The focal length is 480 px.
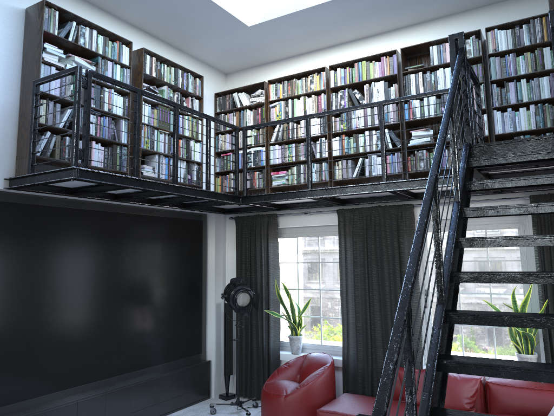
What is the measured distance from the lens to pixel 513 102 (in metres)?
4.81

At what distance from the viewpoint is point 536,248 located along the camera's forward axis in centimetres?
470

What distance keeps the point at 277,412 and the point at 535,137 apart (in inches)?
144

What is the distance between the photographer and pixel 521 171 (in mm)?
4077

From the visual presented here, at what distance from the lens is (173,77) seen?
19.0ft

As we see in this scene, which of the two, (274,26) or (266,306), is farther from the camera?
(266,306)

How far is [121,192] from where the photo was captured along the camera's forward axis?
5.04m

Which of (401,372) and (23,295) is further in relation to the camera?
(401,372)

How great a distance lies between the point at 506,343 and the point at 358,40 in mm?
3888

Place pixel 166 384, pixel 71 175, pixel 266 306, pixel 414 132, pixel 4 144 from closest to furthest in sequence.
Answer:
pixel 71 175 < pixel 4 144 < pixel 414 132 < pixel 166 384 < pixel 266 306

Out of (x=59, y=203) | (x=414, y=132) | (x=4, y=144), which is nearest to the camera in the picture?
(x=4, y=144)

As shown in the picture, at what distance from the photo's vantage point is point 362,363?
215 inches

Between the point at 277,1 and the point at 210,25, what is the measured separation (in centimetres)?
83

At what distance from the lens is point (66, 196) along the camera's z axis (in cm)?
472

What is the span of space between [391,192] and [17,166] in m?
3.53

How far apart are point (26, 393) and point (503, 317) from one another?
13.6 ft

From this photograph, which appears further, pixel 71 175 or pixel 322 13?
pixel 322 13

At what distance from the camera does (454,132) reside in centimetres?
279

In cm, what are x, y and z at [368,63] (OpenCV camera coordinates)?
(108, -148, 569)

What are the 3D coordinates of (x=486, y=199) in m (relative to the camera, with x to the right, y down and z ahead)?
(2.19, 0.11, 5.01)

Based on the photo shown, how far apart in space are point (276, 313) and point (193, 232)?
5.03 ft

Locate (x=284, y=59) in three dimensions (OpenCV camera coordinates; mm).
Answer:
(101, -1785, 6647)

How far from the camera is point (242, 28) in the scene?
226 inches
